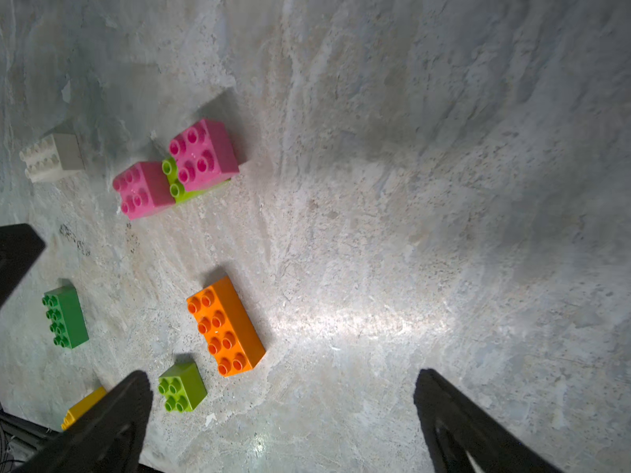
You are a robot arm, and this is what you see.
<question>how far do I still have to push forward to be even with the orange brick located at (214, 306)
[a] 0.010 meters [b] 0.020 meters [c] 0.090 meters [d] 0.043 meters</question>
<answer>c</answer>
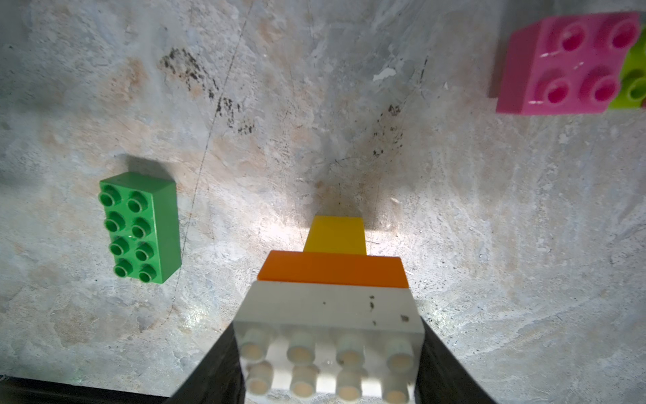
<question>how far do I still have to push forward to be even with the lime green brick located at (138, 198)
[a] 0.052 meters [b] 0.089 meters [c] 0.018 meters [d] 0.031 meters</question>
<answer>a</answer>
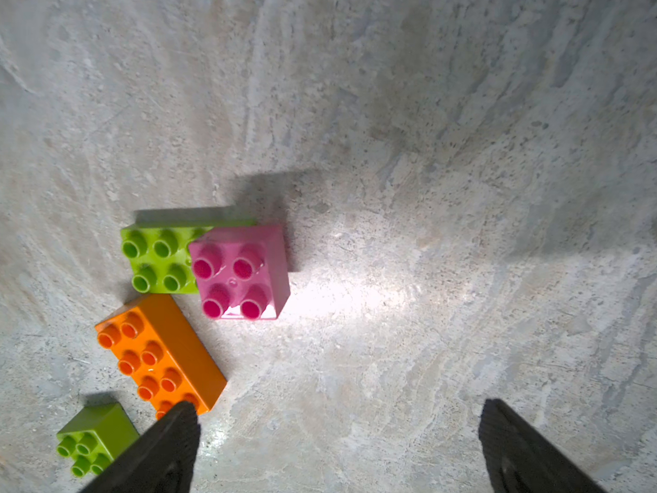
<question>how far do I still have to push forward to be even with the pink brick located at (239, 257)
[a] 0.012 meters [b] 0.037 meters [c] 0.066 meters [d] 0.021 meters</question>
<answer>b</answer>
